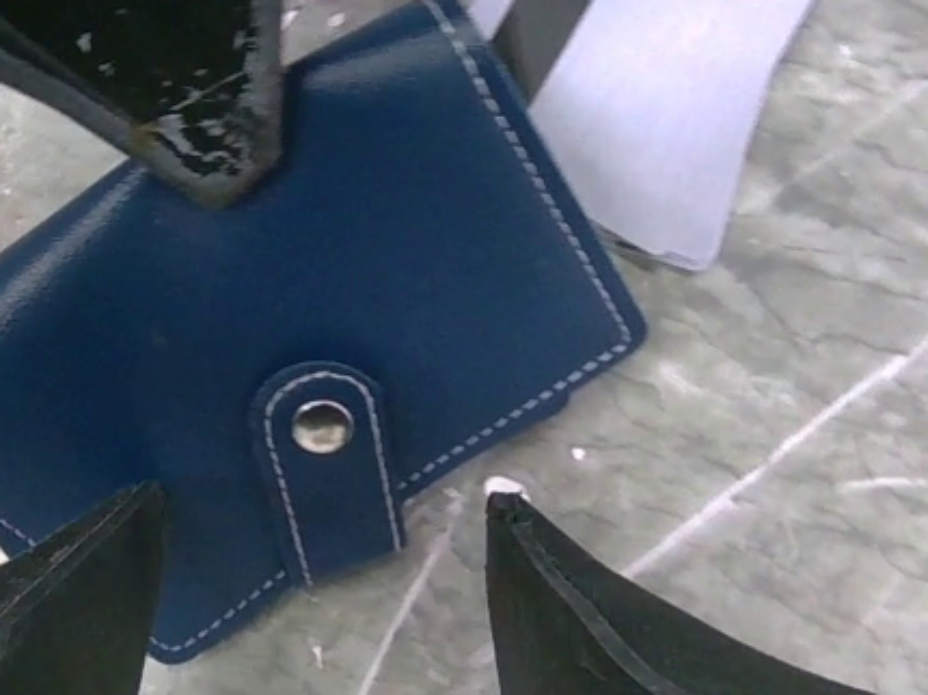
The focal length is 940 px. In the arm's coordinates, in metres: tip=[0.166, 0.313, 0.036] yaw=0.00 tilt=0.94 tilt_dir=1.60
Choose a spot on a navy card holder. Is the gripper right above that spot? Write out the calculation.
Navy card holder: pixel (270, 352)
Spot straight below the gripper: (318, 513)
Offset right in the picture ≈ -0.006 m
Offset up in the picture ≈ 0.025 m
Picture right, in the arm's axes = (cos(yaw), sin(yaw)) = (cos(0.00), sin(0.00)) = (1.000, 0.000)
Picture up, in the arm's axes = (-sin(yaw), cos(yaw)) = (0.000, 1.000)
Move = offset right × picture right + offset up × picture up = -0.006 × (1.000, 0.000) + 0.025 × (0.000, 1.000) = (-0.006, 0.025) m
New position = tip + move = (0.166, 0.313) + (-0.006, 0.025) = (0.160, 0.338) m
Distance to move = √((-0.006)² + 0.025²) = 0.026 m
Lined up (within 0.02 m)? 0.026 ≥ 0.02, so no
